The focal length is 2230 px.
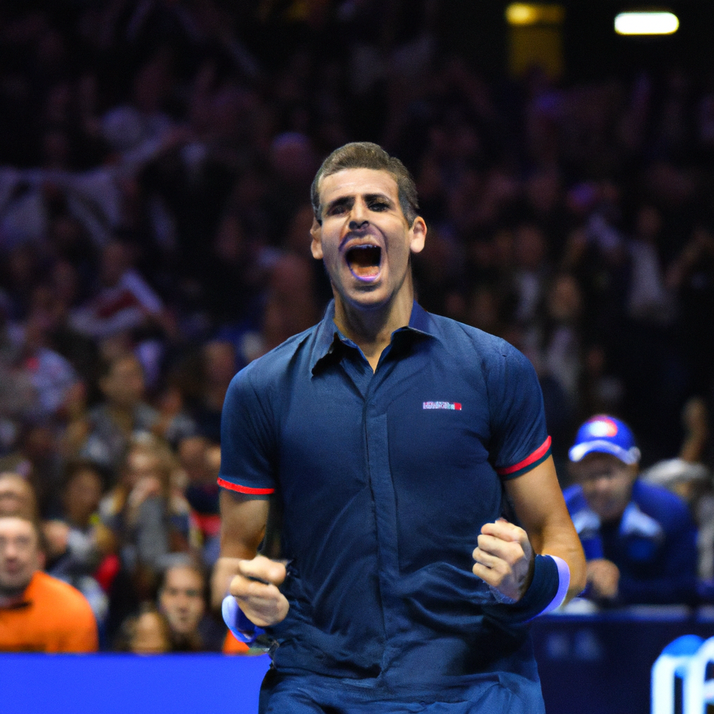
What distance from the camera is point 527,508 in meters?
4.71

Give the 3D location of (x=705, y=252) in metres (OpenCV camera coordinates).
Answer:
(2.26, -0.68, 14.43)

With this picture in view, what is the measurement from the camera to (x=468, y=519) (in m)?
4.46

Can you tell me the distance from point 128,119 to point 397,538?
13.4 m

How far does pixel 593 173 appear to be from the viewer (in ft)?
53.1

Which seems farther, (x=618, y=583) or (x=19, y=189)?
(x=19, y=189)

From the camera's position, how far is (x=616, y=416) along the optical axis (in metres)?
13.9

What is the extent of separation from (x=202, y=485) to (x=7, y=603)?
3.38 metres

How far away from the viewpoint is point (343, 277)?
468cm

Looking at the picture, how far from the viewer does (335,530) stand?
4.48 m

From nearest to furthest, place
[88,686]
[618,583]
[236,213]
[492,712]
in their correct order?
[492,712], [88,686], [618,583], [236,213]

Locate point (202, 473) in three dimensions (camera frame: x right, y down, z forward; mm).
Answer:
(-826, 624, 11906)

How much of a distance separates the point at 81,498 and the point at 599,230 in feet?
16.0

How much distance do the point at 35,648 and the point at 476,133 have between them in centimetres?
951

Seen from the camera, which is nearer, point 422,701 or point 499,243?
point 422,701

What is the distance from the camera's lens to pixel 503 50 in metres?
19.7

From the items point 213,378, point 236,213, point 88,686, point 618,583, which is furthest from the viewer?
point 236,213

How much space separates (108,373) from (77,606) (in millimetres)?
5546

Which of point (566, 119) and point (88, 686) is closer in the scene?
point (88, 686)

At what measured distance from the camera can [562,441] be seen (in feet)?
43.8

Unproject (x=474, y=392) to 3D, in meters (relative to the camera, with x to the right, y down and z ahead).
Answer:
(0.24, 0.07, 4.60)

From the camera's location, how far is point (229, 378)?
43.7 ft

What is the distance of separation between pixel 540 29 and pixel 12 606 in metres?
12.2
